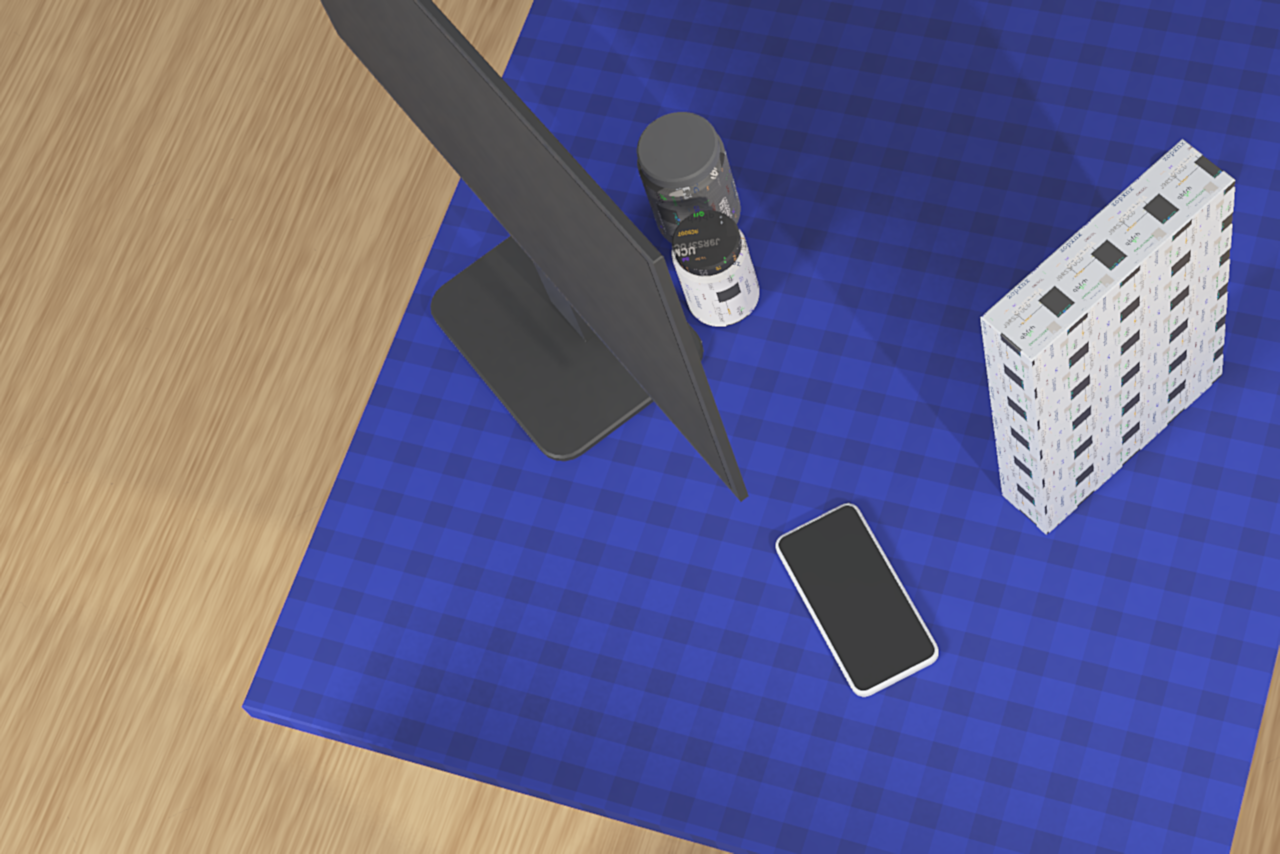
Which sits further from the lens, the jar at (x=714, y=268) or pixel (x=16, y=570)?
Pixel (x=16, y=570).
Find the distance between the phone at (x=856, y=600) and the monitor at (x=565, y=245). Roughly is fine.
I'd say 0.4 metres.
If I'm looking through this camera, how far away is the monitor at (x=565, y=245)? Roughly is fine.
The camera is 1.7 metres from the monitor at (x=565, y=245).
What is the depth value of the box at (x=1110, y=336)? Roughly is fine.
About 1.7 metres.
